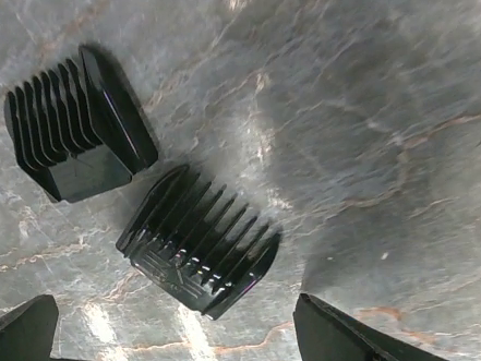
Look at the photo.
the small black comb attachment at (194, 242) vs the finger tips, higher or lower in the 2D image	higher
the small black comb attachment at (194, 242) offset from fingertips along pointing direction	1.7 centimetres
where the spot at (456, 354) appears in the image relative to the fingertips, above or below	below
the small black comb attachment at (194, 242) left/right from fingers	0.7 centimetres to the right
